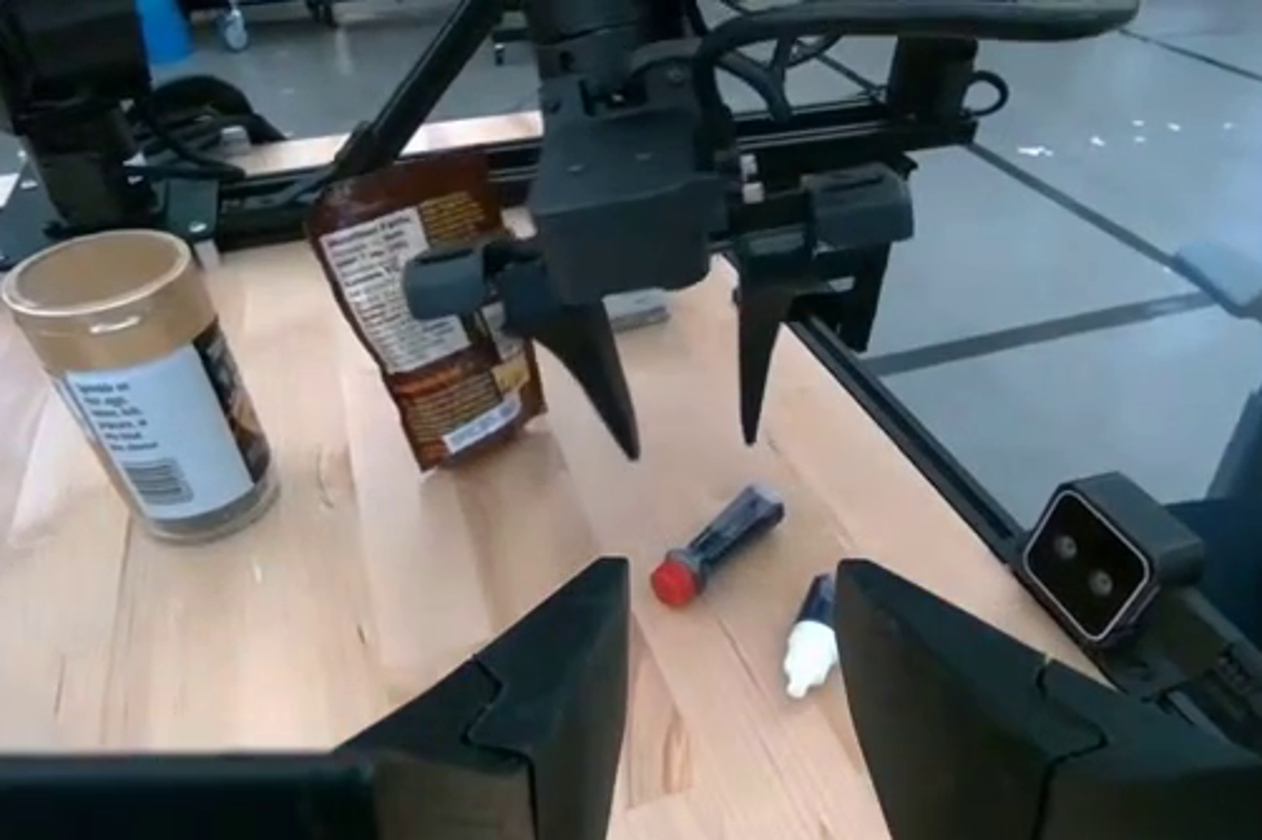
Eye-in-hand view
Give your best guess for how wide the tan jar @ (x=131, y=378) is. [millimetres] Roughly 58 mm
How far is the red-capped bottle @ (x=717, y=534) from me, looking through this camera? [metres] Roughly 0.325 m
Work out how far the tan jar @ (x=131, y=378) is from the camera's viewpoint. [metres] Roughly 0.279 m
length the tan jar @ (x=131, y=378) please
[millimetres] Roughly 120 mm
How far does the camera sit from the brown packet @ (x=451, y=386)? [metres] Roughly 0.317 m
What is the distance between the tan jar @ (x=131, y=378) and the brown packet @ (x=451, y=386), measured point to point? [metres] Roughly 0.108 m
